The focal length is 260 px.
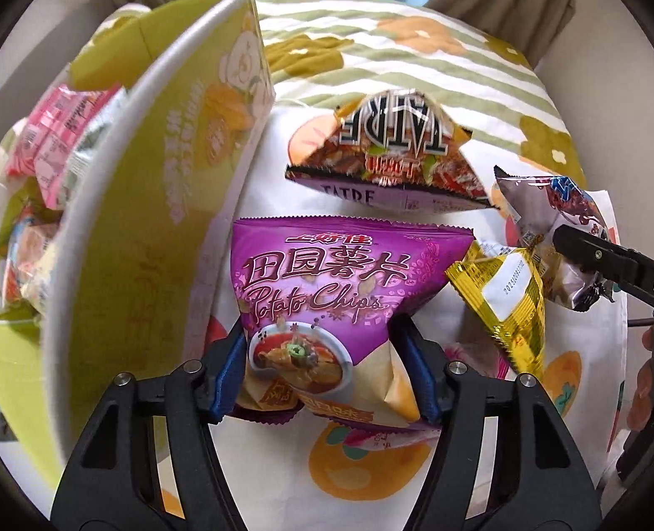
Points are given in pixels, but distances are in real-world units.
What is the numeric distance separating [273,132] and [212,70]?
0.116 meters

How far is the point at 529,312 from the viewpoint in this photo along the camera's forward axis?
96mm

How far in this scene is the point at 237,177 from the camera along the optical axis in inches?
6.00

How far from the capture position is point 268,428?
0.495 feet

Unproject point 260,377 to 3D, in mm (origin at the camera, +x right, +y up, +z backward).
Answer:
(-24, -41, -86)

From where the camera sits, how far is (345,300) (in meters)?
0.086

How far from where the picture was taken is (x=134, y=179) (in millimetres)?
63

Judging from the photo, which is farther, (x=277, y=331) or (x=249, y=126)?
(x=249, y=126)

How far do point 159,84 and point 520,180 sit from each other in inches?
8.09

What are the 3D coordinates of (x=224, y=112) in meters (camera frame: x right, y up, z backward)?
(-0.054, 0.080, -0.111)

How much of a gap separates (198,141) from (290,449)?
0.643 feet

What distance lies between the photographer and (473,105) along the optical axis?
1.440 feet

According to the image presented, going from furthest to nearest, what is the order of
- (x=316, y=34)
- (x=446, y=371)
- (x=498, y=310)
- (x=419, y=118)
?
(x=316, y=34)
(x=419, y=118)
(x=498, y=310)
(x=446, y=371)

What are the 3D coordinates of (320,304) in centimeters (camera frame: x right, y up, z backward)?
(-0.2, -1.3, -8.6)

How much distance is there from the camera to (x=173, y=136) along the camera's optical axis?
0.251 ft

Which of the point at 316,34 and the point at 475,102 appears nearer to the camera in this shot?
the point at 475,102

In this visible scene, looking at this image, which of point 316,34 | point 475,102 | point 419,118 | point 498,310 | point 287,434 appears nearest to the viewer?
point 498,310

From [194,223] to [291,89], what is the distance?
1.505ft

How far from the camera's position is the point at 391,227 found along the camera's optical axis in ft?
0.346

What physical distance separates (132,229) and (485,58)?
94.4 cm

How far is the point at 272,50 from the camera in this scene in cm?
47.5

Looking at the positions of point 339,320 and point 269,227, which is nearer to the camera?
point 339,320

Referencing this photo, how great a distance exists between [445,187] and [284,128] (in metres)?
0.148
